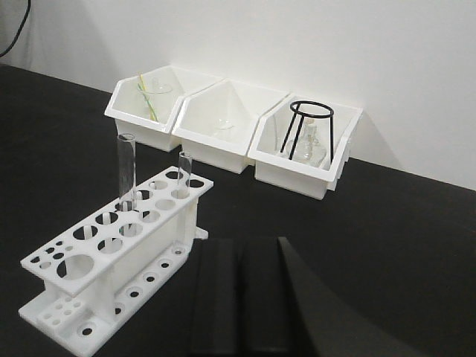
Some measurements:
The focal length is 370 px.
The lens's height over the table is 35.4 centimetres.
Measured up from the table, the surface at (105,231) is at 9.9 centimetres.
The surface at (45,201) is 0.0 centimetres above the table.
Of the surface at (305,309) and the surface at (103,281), the surface at (103,281) is lower.
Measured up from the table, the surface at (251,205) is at 0.0 centimetres.
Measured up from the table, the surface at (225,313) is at 28.4 centimetres.
